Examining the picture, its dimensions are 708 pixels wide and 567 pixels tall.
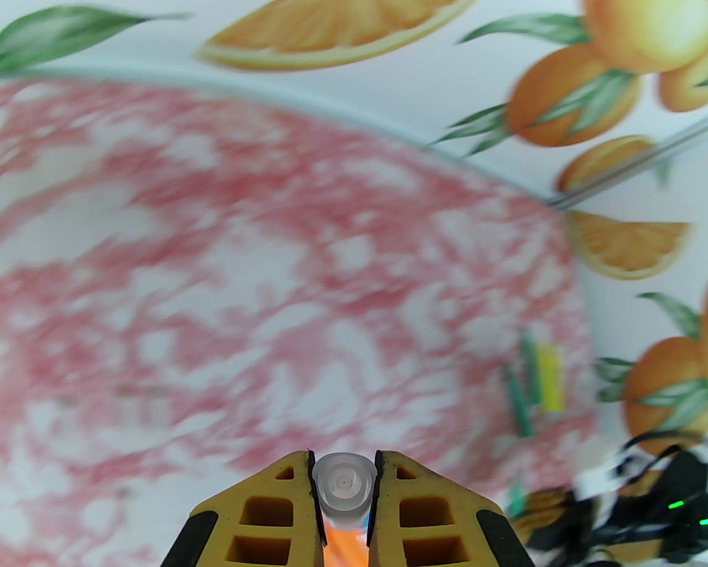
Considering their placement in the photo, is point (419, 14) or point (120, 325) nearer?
point (120, 325)

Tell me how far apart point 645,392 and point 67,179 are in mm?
993

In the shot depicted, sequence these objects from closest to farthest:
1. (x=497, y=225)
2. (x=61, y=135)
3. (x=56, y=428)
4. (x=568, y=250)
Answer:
(x=56, y=428), (x=61, y=135), (x=497, y=225), (x=568, y=250)

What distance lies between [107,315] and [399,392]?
275 millimetres

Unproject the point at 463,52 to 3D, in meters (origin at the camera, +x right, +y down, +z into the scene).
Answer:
(0.143, -0.278, 0.364)

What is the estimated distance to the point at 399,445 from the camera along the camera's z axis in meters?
0.342

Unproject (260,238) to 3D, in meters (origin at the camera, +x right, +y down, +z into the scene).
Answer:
(-0.074, -0.042, 0.327)

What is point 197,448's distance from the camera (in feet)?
0.807

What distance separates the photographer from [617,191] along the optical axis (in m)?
0.644

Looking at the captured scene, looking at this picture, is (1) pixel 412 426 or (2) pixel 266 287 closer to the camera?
(2) pixel 266 287

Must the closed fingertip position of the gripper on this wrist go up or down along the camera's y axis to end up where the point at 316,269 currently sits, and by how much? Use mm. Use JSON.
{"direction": "up", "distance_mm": 60}

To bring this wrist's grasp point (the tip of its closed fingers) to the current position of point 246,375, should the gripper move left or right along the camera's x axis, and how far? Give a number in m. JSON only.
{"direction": "left", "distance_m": 0.073}

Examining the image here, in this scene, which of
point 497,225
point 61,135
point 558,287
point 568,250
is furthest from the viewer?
point 568,250

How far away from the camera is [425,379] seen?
0.384 meters

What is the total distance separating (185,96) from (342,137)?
0.191m

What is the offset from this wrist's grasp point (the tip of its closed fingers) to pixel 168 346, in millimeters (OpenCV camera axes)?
(-128, 0, 167)

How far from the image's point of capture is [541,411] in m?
0.494

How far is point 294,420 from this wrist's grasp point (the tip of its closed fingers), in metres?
0.218

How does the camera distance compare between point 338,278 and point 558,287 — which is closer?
point 338,278

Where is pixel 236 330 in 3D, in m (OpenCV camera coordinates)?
(-0.087, 0.036, 0.292)

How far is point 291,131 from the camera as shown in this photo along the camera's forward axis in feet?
1.254

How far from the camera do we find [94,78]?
0.876ft

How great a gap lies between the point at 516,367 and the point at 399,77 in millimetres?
419

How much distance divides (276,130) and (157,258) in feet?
0.623

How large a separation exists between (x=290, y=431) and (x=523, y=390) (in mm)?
356

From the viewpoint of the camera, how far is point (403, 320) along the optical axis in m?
0.390

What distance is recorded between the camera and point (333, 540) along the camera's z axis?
264mm
